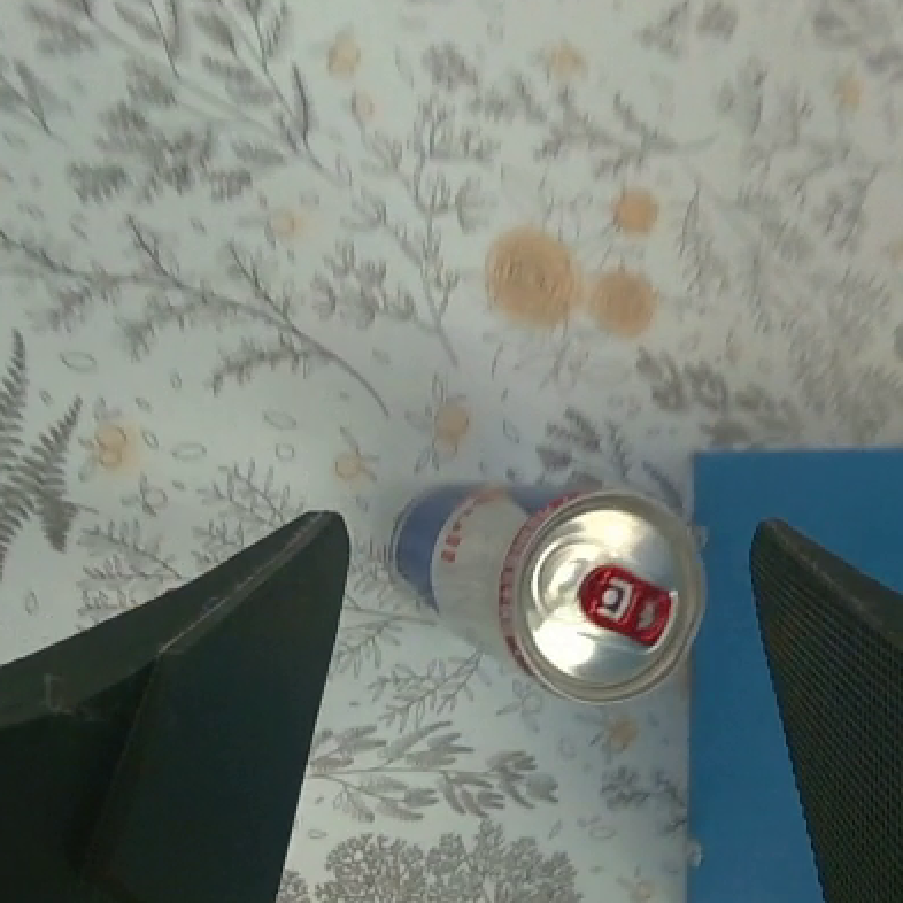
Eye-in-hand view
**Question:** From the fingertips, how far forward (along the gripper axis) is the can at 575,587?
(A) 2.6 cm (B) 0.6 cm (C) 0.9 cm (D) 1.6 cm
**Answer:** A

